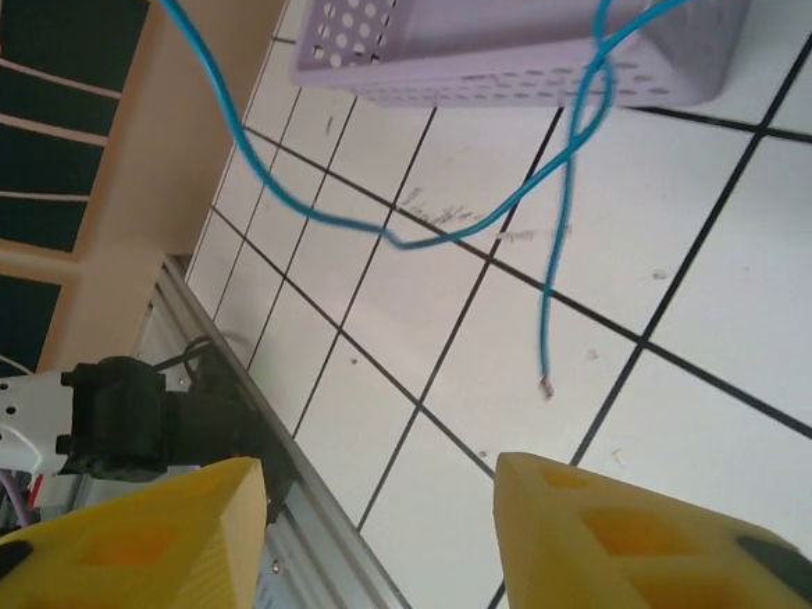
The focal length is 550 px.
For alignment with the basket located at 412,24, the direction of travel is right.
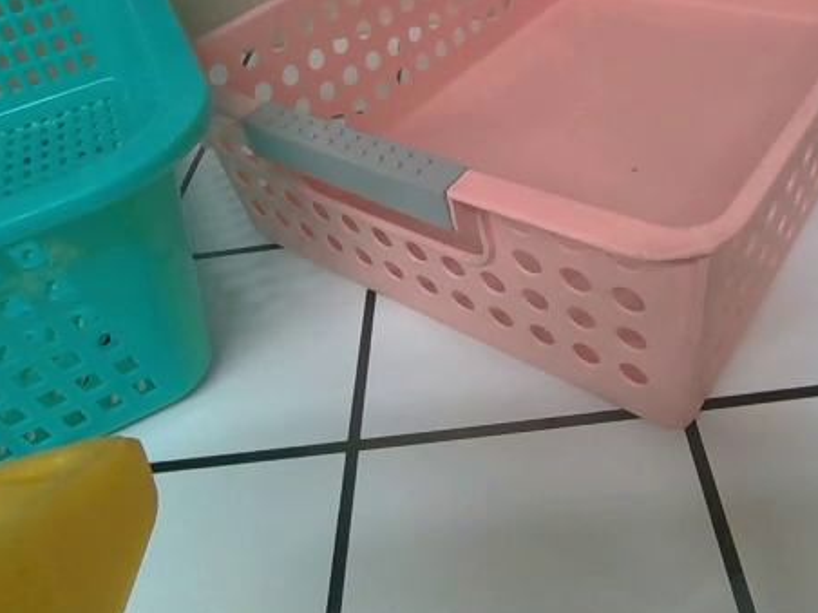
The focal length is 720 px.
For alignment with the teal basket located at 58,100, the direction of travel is left.
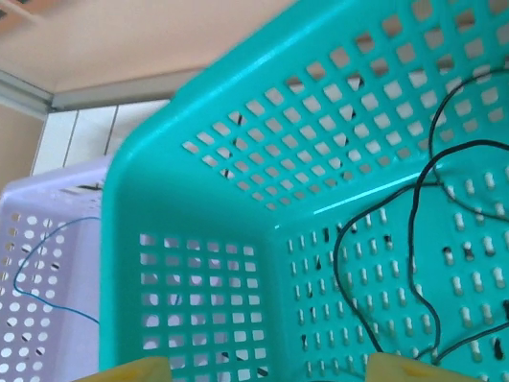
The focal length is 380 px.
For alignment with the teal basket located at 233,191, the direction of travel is left.
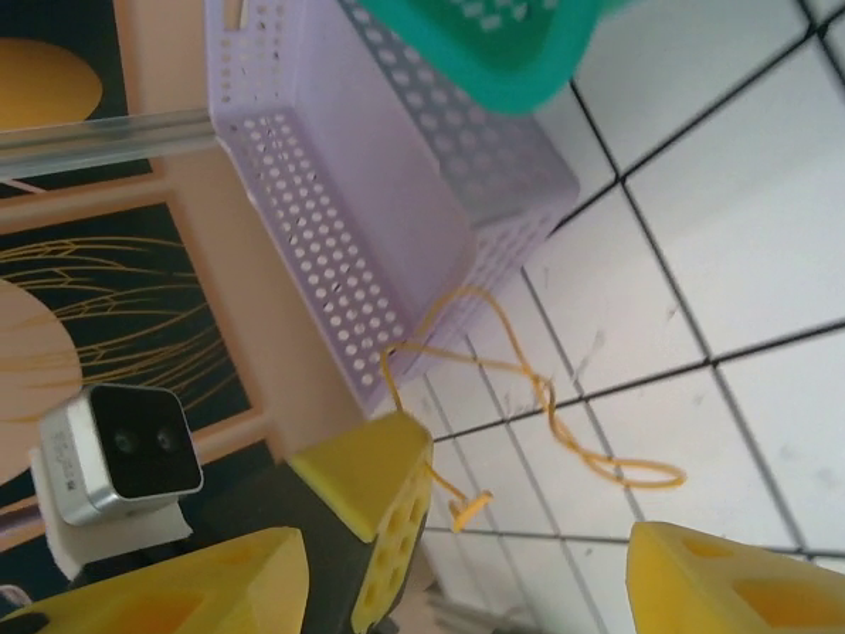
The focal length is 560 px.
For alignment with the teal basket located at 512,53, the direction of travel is right.
